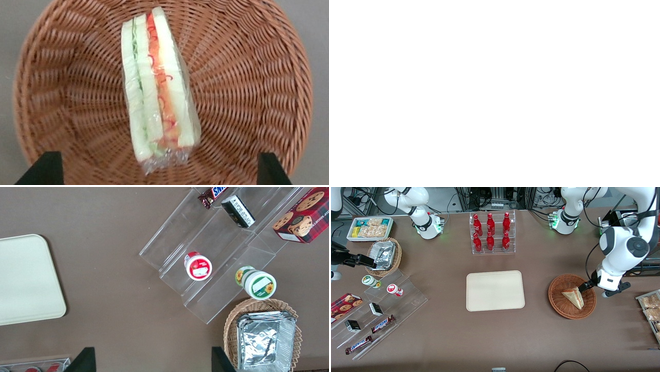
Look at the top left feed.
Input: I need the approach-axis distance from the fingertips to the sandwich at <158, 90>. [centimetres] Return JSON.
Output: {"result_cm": 11.0}
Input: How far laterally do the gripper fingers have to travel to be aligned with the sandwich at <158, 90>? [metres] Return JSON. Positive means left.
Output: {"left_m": 0.011}
